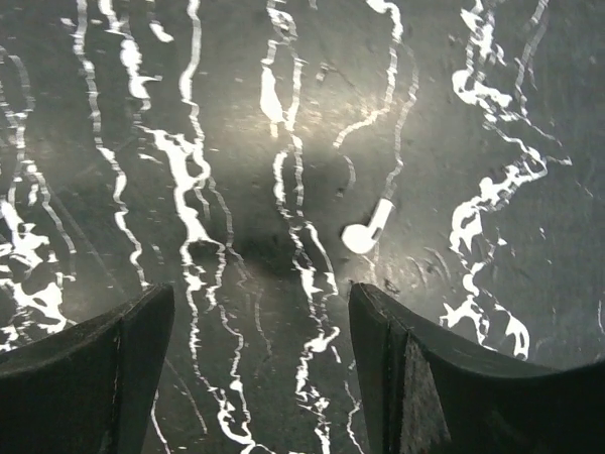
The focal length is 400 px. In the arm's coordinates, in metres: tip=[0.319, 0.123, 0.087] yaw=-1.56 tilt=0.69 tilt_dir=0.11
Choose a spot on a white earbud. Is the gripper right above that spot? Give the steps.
White earbud: pixel (366, 230)
Spot straight below the gripper: (275, 250)
Gap right in the picture ≈ 0.049 m
Gap up in the picture ≈ 0.013 m
Picture right, in the arm's axes = (cos(yaw), sin(yaw)) = (cos(-1.56), sin(-1.56)) = (0.011, -1.000)
Picture up, in the arm's axes = (-sin(yaw), cos(yaw)) = (1.000, 0.011)
Move = gap right * picture right + gap up * picture up = 0.049 * (0.011, -1.000) + 0.013 * (1.000, 0.011) = (0.014, -0.049) m
Target = tip + move = (0.319, 0.123) + (0.014, -0.049) = (0.333, 0.074) m
Length of the move = sqrt(0.014^2 + (-0.049)^2) = 0.051 m
Lined up (within 0.02 m)? 0.051 >= 0.02, so no
